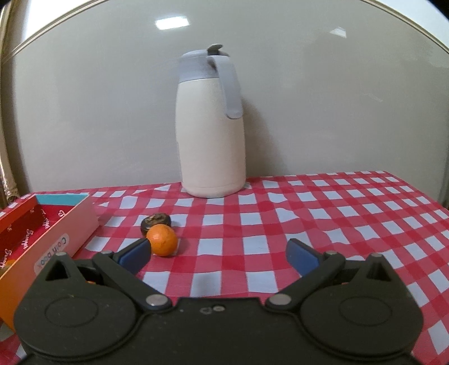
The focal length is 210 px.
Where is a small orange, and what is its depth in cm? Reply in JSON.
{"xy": [162, 238], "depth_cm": 22.6}
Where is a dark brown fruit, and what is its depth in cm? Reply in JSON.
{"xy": [158, 218], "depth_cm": 27.2}
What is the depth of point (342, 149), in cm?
47.6
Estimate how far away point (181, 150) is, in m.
0.37
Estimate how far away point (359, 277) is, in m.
0.06
